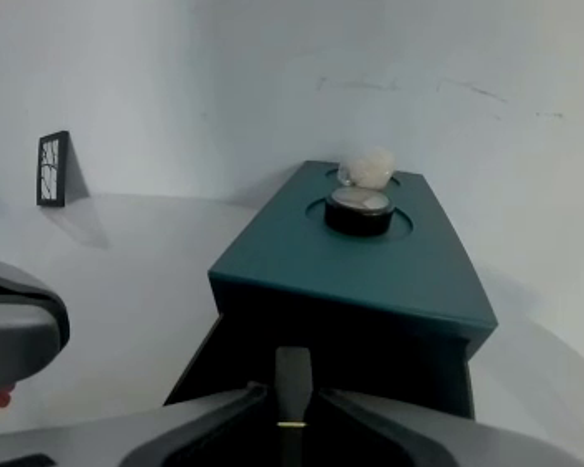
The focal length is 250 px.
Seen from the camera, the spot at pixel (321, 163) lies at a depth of 30.4 centimeters.
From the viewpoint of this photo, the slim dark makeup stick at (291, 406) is 9.5 centimeters away.
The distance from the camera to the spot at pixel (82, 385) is 12.1 centimeters.
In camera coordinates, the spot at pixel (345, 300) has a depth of 11.0 centimeters.
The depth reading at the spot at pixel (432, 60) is 22.3 centimeters.
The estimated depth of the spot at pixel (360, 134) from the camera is 28.3 centimeters.
